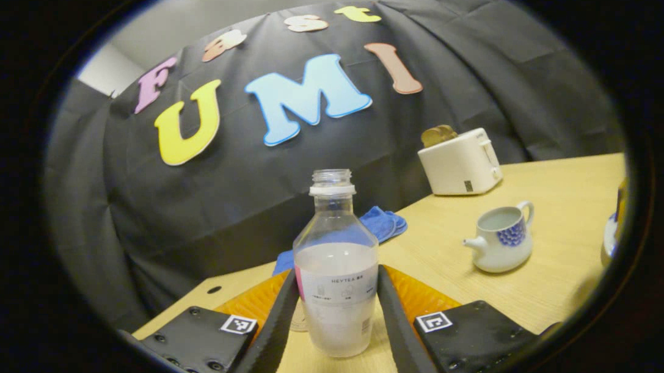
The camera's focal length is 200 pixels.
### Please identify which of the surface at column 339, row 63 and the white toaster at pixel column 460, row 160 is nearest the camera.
The white toaster at pixel column 460, row 160 is closer.

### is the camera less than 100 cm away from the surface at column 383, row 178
Yes.

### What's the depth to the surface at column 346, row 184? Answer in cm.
12.3 cm.

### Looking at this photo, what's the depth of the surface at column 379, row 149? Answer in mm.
I'd estimate 582 mm.

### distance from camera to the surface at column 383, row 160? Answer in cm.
58.3 cm.

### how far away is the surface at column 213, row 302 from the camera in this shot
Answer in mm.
Roughly 335 mm.

